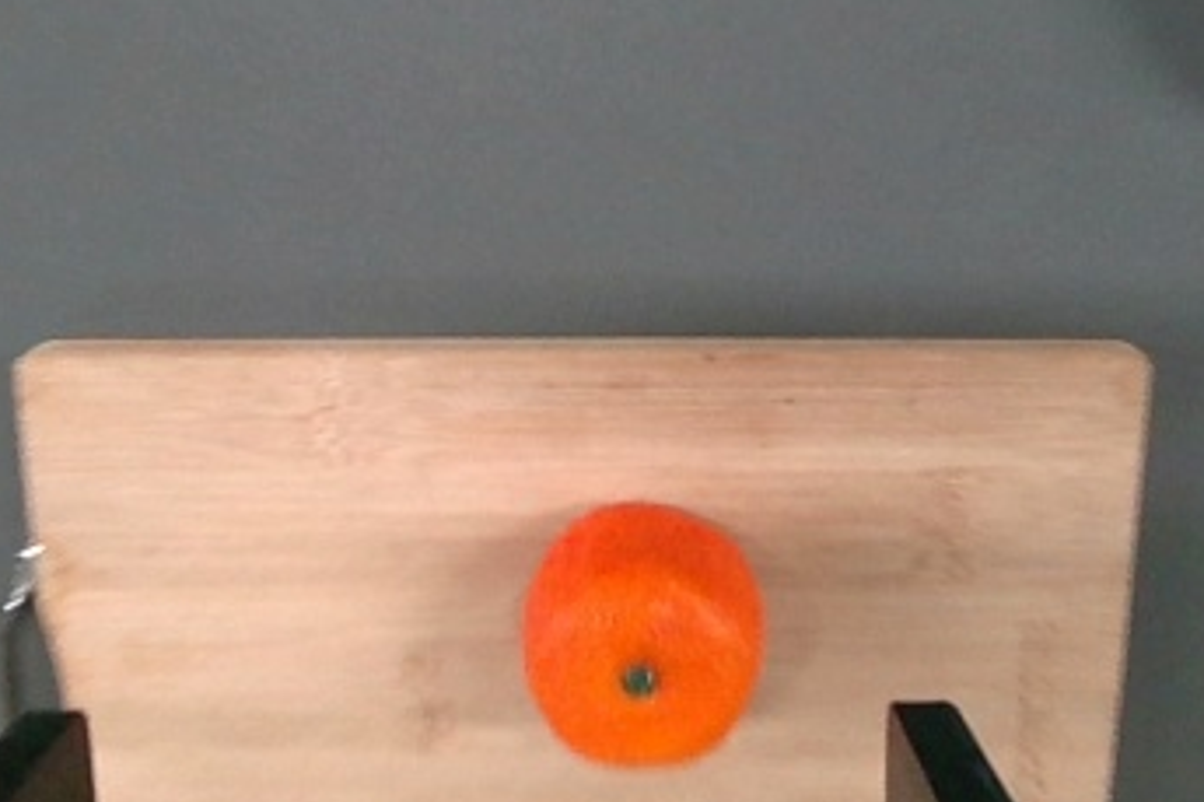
How wide does the orange at (642,635) measure? (Unit: cm) A rough figure will do.

7 centimetres

What's the range from the camera to the orange at (642,635)? (Unit: cm) A rough figure will do.

35 centimetres

